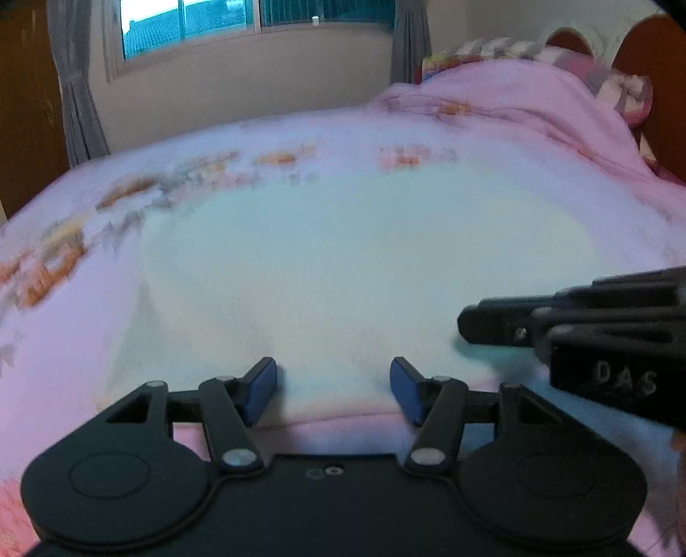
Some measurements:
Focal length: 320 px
> Distance of the bunched pink blanket at x=514, y=107 from the lens (cm)? Number only.
51.5
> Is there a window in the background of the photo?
Yes, there is.
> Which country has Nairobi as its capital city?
Nairobi is the capital city of Kenya.
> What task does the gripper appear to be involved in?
It appears to be handling or folding a pale cloth laid out on a bed.
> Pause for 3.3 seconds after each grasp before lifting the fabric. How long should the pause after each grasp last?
The pause should last 3.3 seconds.
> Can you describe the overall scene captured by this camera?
A black gripper is in the foreground, facing a bed with a pink and lavender floral cover and a pale cloth laid out on it. Bunched pink bedding and a striped pillow are near the headboard. Behind the bed are a window and grey curtains.
